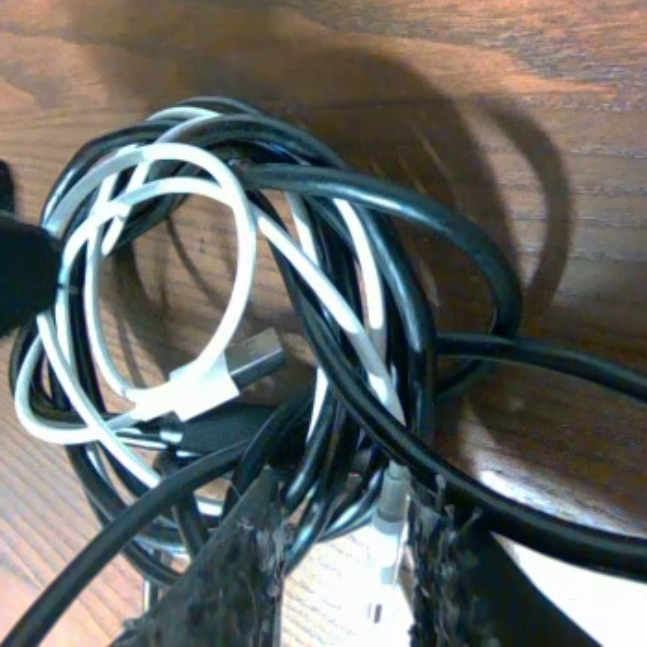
Question: If you widened the canvas to add room next to the grey plug @ (x=249, y=366) on the side away from the small white plug @ (x=390, y=518), which edge would you extend, left or right?
Answer: left

Question: Going to the grey plug @ (x=249, y=366) after the small white plug @ (x=390, y=518), would the gripper head right or left?
Answer: left

Question: Which is safer from a crop that removes the bottom part of the photo, the grey plug @ (x=249, y=366) or the small white plug @ (x=390, y=518)?
Answer: the grey plug

